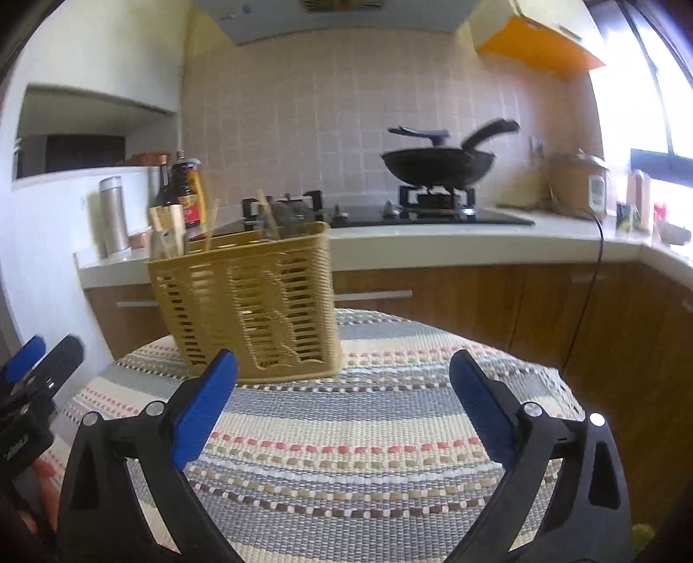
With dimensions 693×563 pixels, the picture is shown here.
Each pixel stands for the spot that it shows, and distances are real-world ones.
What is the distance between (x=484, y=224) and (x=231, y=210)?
0.885m

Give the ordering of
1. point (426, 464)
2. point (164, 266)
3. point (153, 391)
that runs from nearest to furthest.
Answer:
point (426, 464)
point (164, 266)
point (153, 391)

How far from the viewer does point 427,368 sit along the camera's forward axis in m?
0.258

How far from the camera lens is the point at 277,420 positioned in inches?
8.35

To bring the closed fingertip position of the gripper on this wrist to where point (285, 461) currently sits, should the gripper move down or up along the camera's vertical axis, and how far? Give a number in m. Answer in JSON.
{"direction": "down", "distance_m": 0.104}

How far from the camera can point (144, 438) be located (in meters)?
0.050

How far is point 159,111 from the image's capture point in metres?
0.693

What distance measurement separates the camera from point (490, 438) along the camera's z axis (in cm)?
6.8

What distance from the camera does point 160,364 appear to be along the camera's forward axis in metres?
0.288

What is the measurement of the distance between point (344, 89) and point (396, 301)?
32.40 inches

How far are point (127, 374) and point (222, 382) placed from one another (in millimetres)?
316

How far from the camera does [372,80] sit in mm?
773

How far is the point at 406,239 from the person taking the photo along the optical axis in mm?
378

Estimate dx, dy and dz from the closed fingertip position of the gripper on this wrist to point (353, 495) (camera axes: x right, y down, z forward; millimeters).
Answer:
(4, 112, 12)

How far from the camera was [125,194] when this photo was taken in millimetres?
578

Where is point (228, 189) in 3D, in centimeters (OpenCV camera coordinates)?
(-45.7, -36.3, 92.5)

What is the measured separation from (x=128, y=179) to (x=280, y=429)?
2.821 feet

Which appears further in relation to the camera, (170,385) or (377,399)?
(170,385)

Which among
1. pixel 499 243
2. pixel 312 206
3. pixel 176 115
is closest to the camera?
pixel 499 243

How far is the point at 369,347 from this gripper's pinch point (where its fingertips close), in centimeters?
18.2

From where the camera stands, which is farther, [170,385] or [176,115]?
[176,115]

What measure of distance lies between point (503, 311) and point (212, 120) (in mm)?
1147

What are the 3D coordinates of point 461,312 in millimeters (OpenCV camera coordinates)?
(209, 55, 443)

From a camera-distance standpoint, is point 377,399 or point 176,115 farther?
point 176,115

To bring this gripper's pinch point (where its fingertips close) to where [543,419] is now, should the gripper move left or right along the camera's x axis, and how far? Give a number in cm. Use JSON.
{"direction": "right", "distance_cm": 5.9}

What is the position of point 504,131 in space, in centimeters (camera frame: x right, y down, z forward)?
(25.8, -24.4, 32.4)

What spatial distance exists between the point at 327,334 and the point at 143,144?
1.231 metres
